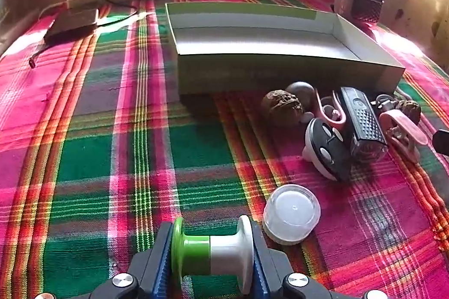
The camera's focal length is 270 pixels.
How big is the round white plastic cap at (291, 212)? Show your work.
Actual size ≈ 3.1 cm
Edges: (271, 239), (309, 189)
Apparent size = √((309 - 271)² + (239 - 189)²) = 63 px
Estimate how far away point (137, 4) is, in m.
0.38
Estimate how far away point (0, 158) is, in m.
0.15
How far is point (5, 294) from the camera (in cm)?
9.4
